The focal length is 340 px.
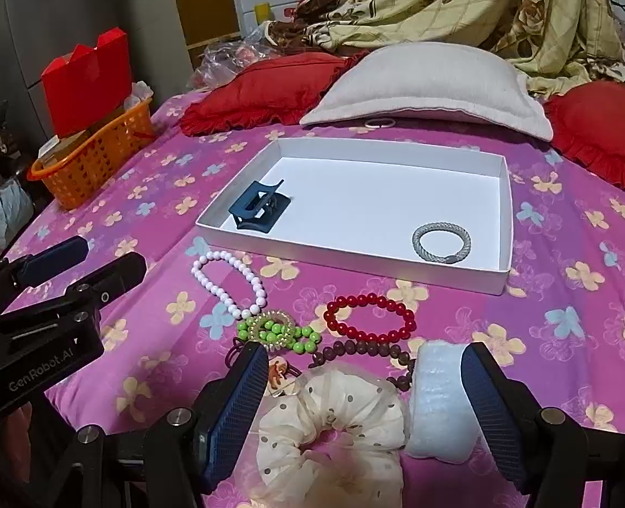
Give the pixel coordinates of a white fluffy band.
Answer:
(439, 416)

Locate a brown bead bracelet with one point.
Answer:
[362,350]

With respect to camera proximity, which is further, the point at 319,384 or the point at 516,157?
the point at 516,157

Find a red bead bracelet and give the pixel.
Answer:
(371, 319)

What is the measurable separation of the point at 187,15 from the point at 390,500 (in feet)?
5.80

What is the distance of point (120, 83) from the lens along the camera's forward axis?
0.57 metres

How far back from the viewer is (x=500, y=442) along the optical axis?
0.07 m

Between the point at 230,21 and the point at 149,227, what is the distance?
48.17 inches

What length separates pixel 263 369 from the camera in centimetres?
11.3

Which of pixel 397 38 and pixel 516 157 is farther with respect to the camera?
pixel 397 38

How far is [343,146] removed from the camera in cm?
46.3

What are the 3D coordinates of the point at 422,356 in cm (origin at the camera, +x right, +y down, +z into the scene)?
(7.2, 6.9, 21.0)

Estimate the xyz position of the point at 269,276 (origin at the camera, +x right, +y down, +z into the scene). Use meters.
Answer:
(-0.044, 0.023, 0.341)

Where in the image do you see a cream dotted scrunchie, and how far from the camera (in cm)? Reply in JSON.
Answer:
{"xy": [330, 437], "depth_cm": 20.9}

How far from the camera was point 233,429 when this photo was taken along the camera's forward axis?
83mm

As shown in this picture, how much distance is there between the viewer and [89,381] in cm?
28.3

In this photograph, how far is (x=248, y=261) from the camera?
0.36 metres

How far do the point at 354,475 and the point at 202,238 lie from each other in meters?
0.32

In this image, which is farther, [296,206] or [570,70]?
[570,70]

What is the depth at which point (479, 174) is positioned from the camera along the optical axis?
396 millimetres

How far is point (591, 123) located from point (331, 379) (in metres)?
0.55
